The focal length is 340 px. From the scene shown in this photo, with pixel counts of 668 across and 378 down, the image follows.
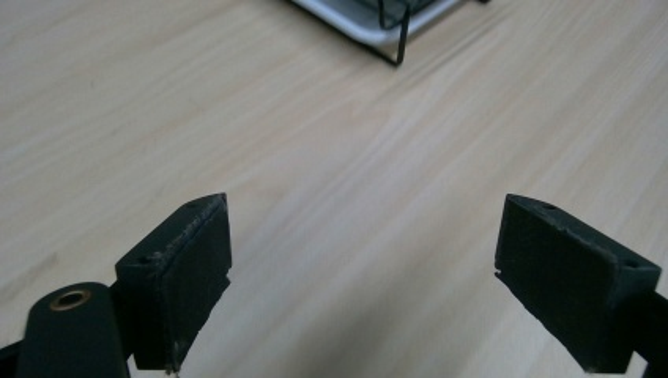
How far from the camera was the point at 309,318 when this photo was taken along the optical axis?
0.488 ft

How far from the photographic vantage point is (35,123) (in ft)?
0.695

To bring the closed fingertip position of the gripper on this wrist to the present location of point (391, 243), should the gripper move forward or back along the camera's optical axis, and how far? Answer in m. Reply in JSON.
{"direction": "forward", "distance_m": 0.052}

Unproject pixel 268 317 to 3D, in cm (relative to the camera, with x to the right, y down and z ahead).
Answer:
(-2.9, 5.6, 14.9)

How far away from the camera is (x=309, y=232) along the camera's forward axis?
16.9 centimetres

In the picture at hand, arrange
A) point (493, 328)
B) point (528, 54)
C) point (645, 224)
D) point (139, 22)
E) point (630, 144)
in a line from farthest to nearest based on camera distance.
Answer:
point (139, 22) > point (528, 54) > point (630, 144) > point (645, 224) > point (493, 328)

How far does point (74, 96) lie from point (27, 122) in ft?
0.099

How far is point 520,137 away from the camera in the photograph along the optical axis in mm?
196

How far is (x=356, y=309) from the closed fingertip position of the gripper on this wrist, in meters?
0.058

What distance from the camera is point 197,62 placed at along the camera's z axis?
0.237m

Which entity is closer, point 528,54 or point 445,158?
point 445,158

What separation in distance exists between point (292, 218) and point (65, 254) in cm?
11.3

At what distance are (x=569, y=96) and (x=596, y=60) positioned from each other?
44 mm

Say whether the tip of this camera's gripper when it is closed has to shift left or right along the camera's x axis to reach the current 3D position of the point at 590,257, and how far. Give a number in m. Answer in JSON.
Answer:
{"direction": "right", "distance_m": 0.043}

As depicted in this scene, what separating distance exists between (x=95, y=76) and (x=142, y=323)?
0.234 metres

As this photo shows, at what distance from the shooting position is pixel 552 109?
0.206m

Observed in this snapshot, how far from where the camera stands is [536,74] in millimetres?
222

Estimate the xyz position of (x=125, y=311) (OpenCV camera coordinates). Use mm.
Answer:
(-40, 23, 65)

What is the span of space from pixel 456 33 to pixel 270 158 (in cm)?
16.4

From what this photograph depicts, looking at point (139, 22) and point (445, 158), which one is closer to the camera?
point (445, 158)

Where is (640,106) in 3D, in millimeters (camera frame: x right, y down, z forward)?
(185, -50, 205)

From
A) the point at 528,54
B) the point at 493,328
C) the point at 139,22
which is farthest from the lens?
the point at 139,22

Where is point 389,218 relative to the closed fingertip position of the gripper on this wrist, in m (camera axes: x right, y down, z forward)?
(0.018, 0.007, 0.058)

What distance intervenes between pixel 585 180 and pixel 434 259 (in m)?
0.096

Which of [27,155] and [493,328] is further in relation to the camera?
[27,155]

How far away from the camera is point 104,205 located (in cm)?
18.0

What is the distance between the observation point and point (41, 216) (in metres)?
0.178
